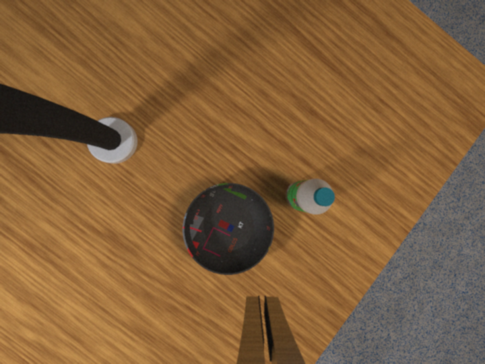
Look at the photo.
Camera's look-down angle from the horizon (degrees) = 85
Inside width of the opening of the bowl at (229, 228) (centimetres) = 16.5
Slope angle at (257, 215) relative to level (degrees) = 35
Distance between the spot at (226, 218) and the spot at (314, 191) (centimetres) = 19.1
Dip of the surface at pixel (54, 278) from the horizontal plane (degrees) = 0
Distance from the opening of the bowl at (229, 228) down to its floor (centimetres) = 4.4
